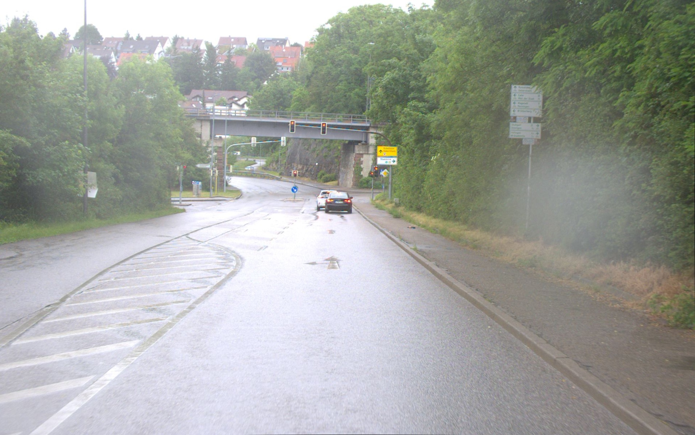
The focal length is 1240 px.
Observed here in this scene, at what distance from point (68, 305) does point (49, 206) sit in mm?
33068

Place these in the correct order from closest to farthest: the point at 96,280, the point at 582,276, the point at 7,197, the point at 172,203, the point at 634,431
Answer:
the point at 634,431 < the point at 96,280 < the point at 582,276 < the point at 7,197 < the point at 172,203

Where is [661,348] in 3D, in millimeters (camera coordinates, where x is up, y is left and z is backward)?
(-1315, -3089, -12092)

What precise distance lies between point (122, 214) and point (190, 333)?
43.4 m

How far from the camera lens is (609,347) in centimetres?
1194

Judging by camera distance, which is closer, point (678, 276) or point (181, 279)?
point (678, 276)

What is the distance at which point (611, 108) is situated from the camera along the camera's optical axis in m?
21.2

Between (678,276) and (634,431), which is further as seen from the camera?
(678,276)

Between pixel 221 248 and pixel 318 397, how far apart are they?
22.7 meters

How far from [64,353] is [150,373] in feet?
4.74

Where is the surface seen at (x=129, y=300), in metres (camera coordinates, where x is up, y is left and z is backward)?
(-1.19, 2.97, -17.12)

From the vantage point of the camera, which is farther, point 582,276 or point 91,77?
point 91,77

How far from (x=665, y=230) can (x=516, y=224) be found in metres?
17.5

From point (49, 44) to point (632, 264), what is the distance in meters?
35.7

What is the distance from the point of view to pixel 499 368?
35.3ft

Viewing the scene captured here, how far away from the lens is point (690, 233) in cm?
1659

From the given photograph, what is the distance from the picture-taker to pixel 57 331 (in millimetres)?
13306

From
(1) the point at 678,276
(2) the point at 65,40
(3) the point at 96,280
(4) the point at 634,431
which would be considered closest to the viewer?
(4) the point at 634,431

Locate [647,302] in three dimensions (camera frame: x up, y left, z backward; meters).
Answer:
(-1.23, -4.21, -17.24)

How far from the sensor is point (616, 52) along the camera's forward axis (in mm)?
20068

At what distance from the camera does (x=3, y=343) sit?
12.6 m

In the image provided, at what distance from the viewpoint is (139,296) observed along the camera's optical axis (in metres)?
17.7

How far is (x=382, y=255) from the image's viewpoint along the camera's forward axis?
29552 millimetres
